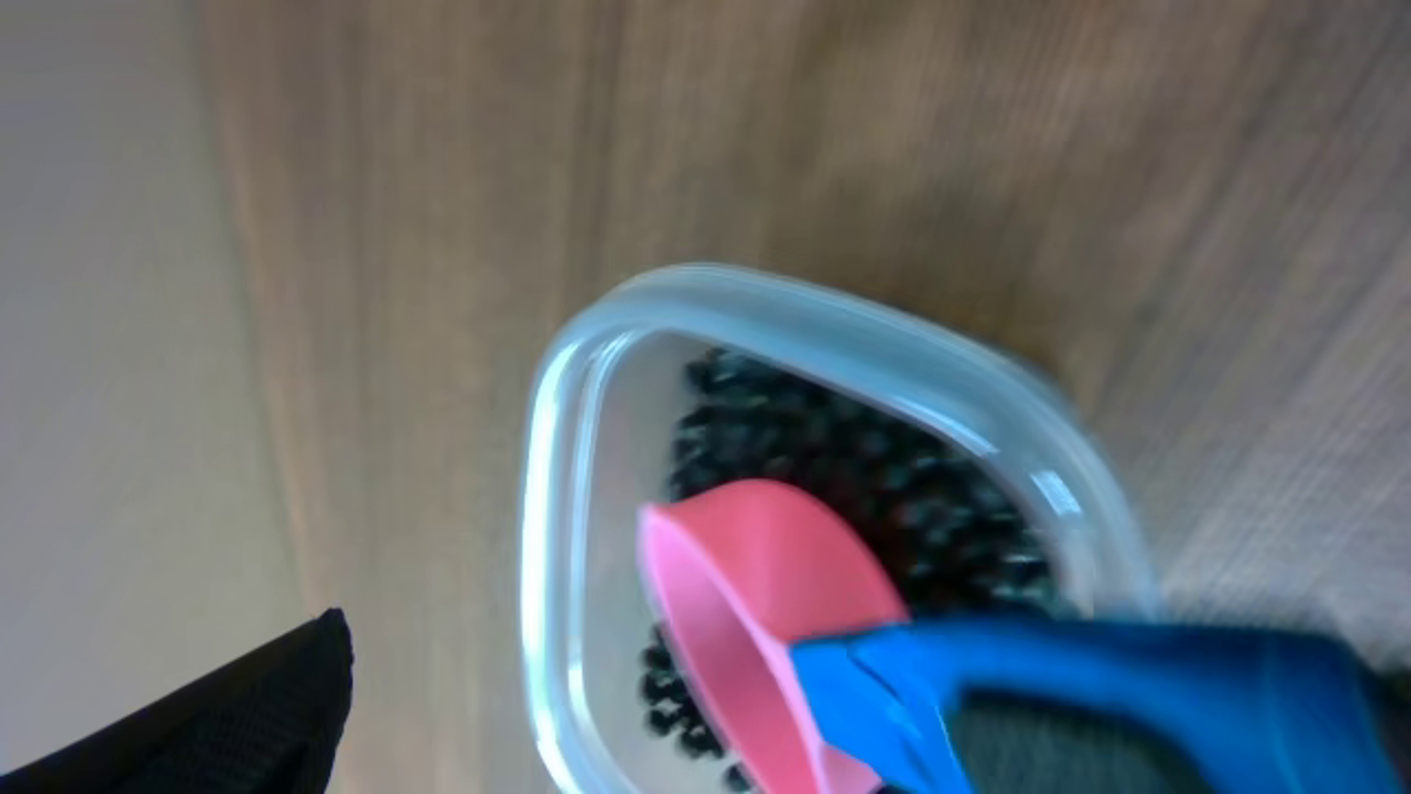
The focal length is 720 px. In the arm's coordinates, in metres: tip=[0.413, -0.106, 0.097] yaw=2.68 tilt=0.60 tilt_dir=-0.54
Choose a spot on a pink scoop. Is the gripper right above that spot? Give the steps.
Pink scoop: at (766, 581)
Spot straight below the gripper: (890, 458)
Error right in the image ~ -0.010 m
Error up in the image ~ -0.016 m
Image right, in the arm's axes = (cos(yaw), sin(yaw)) = (cos(2.68), sin(2.68)) = (-0.895, 0.445)
Image up, in the arm's axes = (-sin(yaw), cos(yaw)) = (-0.445, -0.895)
Move = error right * image right + error up * image up = -0.010 * (-0.895, 0.445) + (-0.016) * (-0.445, -0.895) = (0.016, 0.010) m
Goal = tip + move = (0.413, -0.106) + (0.016, 0.010) = (0.429, -0.096) m
Distance to move = sqrt(0.016**2 + 0.010**2) = 0.019 m
Lined up (within 0.02 m)? 0.019 < 0.02, so yes
